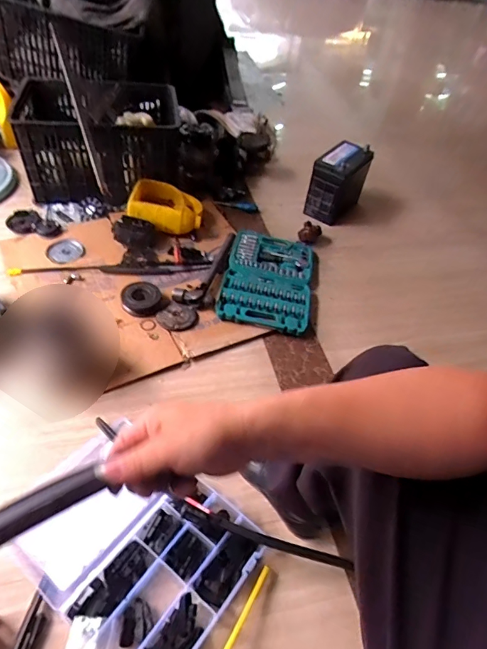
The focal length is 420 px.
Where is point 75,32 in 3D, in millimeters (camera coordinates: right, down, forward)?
(-554, -963, 1401)

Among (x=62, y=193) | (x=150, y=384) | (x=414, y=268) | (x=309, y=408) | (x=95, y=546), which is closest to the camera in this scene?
(x=309, y=408)

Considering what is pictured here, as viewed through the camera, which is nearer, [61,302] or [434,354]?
[61,302]

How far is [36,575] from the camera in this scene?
28.29 inches

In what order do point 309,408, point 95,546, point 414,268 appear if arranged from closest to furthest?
point 309,408
point 95,546
point 414,268

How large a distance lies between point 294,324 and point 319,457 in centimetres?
80.3

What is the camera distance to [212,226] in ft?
4.674

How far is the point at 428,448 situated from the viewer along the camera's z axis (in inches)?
14.18

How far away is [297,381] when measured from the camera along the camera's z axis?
3.526 feet

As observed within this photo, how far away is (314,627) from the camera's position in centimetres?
73.4

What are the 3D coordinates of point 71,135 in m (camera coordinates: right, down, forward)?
(-0.511, -0.560, 1.259)

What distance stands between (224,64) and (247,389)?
159.3 centimetres

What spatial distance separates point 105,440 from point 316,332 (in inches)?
24.12

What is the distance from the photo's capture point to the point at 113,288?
46.71 inches

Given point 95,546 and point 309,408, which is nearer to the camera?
point 309,408

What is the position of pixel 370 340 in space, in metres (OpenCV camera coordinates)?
(0.369, 0.046, 1.231)

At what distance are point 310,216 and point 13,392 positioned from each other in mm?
1160

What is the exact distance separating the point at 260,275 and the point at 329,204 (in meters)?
0.428

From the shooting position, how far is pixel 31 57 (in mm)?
1430

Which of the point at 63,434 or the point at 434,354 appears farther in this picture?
the point at 434,354

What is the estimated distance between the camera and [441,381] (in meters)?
0.375

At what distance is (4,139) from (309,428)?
1.686m

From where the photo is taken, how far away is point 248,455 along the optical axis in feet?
1.132
